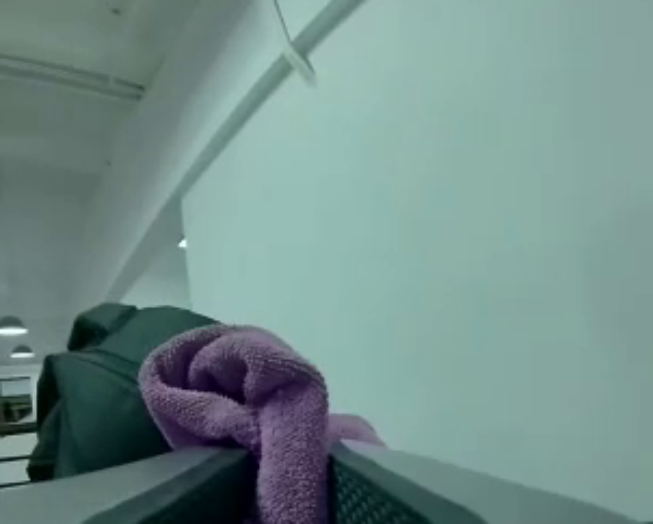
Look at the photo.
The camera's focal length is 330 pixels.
distance from the point at [18, 87] to the point at [446, 100]? [m] A rough figure will do. Return JSON. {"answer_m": 3.0}
Between the point at [446, 100] and the point at [154, 59], which is further from where the shot was taken? Return JSON. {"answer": "point at [154, 59]"}
Find the distance between the point at [154, 59] and the point at [115, 252]. [m] A rough figure will do. Return JSON. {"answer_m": 1.6}
